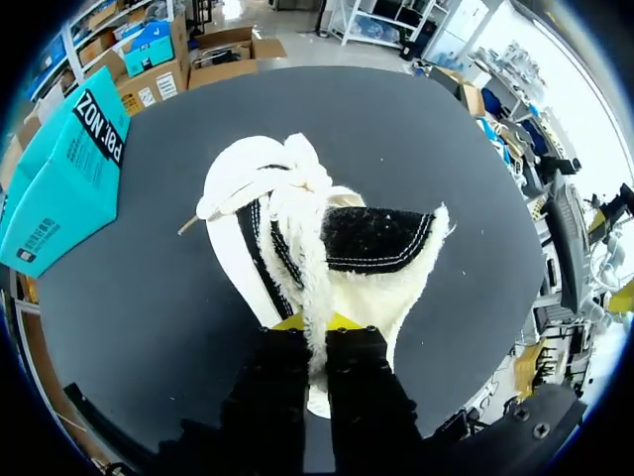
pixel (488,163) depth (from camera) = 0.359 metres
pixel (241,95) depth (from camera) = 0.282 metres
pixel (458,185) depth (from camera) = 0.299 metres
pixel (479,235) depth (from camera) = 0.274 metres
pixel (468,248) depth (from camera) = 0.261 metres
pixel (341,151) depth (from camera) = 0.270 metres
